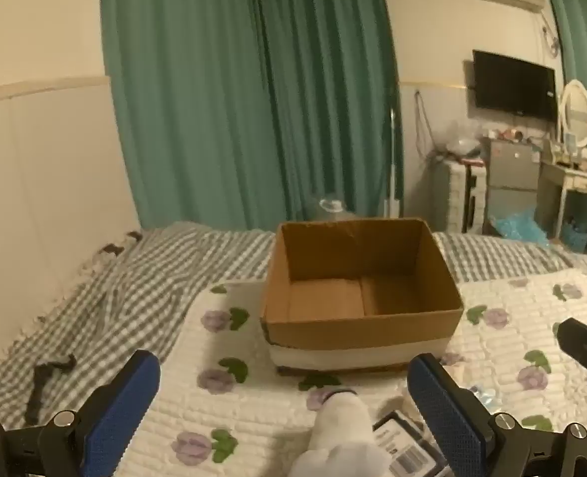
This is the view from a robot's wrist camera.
Check whether the camera can see a bed. (Y/N)
Y
